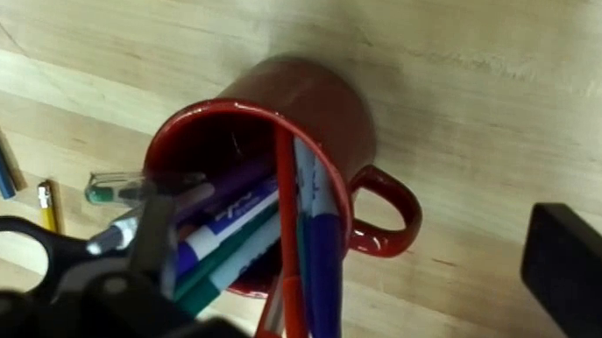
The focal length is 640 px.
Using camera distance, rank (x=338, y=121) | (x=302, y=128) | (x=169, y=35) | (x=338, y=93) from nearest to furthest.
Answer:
(x=302, y=128) → (x=338, y=121) → (x=338, y=93) → (x=169, y=35)

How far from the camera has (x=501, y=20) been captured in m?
0.281

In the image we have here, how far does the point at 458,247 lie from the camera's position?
33.1 centimetres

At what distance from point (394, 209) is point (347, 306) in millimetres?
74

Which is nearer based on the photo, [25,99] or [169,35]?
[169,35]

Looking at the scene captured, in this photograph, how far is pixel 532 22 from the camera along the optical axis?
27.8cm

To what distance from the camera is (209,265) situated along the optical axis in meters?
0.268

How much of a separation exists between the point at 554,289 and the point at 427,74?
161 millimetres

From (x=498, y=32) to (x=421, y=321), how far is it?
0.160m

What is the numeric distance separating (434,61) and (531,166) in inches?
2.57

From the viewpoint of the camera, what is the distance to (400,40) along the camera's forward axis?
0.296 m

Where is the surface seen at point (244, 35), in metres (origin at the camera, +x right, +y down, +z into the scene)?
(-0.028, -0.067, 0.317)

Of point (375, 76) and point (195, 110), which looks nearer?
point (195, 110)

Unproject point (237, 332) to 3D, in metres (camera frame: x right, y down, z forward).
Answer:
(-0.009, 0.024, 0.094)

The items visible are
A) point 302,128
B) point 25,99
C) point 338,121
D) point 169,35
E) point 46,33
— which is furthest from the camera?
point 25,99

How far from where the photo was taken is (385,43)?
0.979 ft

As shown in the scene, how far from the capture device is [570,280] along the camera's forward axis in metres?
0.147

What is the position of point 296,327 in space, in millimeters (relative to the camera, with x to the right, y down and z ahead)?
(-2, 58, 237)

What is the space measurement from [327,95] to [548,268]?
144 millimetres

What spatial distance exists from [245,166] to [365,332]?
0.467 feet

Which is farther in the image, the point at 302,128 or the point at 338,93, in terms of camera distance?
the point at 338,93

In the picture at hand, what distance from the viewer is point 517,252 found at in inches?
12.72

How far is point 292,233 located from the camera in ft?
0.851
